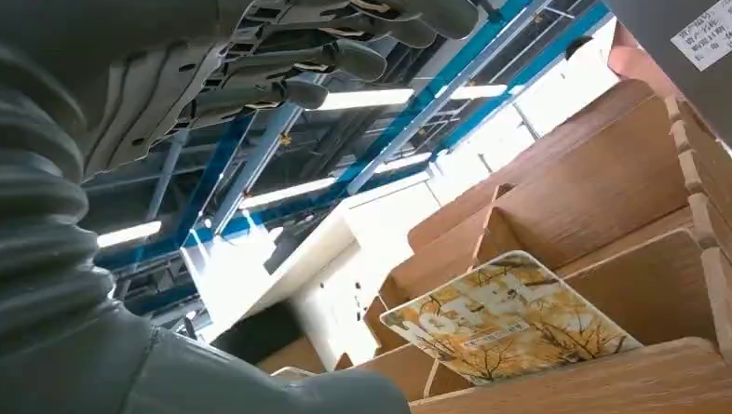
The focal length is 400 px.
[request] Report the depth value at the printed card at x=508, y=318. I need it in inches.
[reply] Approximately 3.9 inches.
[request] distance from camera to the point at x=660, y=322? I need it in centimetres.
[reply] Close to 10.7 centimetres.
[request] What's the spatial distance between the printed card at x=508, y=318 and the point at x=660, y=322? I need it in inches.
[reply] Best guess: 1.9 inches.
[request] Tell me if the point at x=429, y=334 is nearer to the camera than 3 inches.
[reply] no
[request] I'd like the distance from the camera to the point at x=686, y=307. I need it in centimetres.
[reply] 10.2 centimetres or so.
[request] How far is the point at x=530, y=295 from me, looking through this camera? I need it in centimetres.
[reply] Roughly 9.0 centimetres from the viewpoint.
